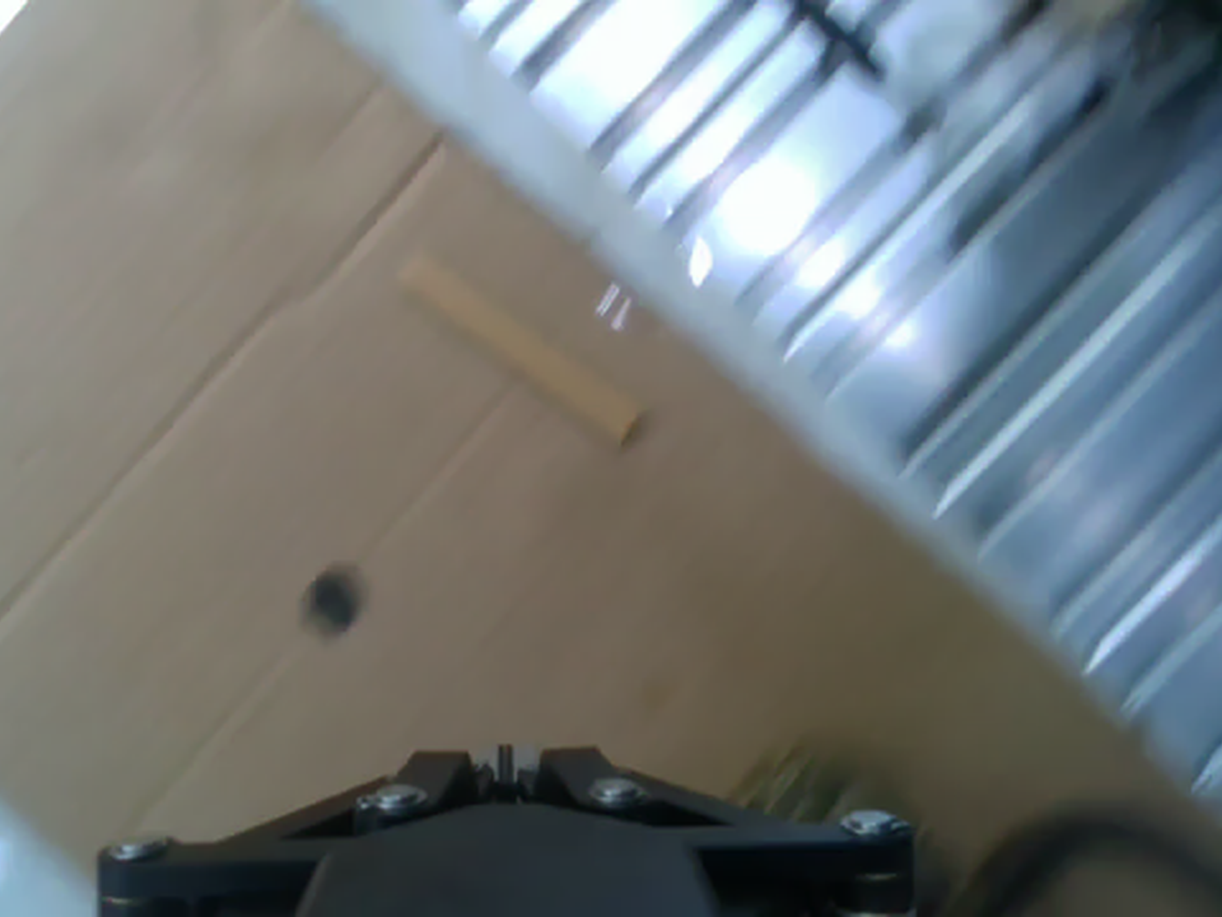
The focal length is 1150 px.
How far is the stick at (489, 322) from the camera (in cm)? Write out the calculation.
True size ≈ 10.3 cm
Edge pixels: (410, 263), (633, 429)
Apparent size = sqrt((633 - 410)^2 + (429 - 263)^2) = 278 px
Distance = focal length * true size / apparent size = 1150 * 10.3 / 278 = 42.6 cm
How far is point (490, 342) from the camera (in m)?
0.43
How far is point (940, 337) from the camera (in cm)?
43.6
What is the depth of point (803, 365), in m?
0.43
